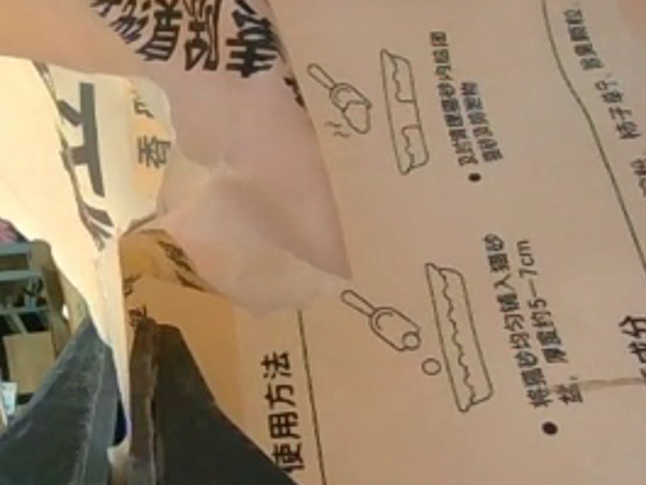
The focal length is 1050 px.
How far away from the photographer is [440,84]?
204 millimetres

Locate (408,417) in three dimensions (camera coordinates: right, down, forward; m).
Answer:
(0.012, 0.027, 0.168)

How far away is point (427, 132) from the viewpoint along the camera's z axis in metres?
0.20

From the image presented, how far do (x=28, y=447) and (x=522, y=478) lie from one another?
9.6cm

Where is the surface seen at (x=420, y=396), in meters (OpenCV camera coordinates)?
(0.014, 0.024, 0.171)

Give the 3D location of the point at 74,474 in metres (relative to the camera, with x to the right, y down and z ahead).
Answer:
(-0.021, 0.019, 0.086)

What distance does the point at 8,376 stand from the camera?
424.4 cm

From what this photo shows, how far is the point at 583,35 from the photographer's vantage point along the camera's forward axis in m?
0.22

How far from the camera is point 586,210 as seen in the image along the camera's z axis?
195 millimetres

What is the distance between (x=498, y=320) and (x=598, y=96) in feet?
0.18

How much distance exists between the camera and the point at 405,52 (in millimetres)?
207

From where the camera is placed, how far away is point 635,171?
0.660ft

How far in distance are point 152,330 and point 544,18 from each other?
12.1 cm

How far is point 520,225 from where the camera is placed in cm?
19.1

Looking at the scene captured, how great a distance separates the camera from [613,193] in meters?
0.20

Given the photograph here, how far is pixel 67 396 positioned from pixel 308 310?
7.0 cm

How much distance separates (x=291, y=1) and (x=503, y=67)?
0.139 feet
